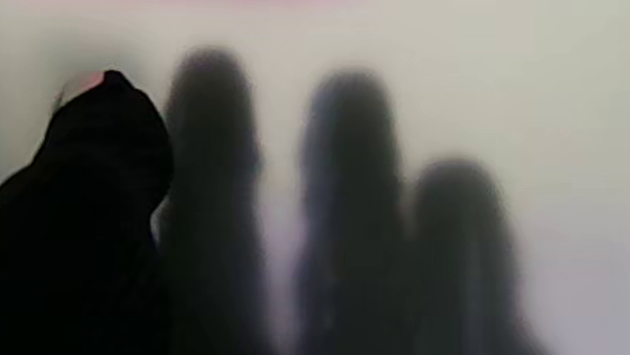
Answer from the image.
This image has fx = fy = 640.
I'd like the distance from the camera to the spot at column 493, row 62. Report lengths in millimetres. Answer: 143 mm
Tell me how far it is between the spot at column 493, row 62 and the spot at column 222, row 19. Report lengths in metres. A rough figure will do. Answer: 0.06 m
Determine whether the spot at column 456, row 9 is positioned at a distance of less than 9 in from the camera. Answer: yes
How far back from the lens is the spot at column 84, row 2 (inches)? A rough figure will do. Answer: 5 in
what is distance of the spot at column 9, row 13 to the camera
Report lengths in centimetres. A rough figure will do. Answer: 14 cm
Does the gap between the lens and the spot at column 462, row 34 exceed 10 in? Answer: no
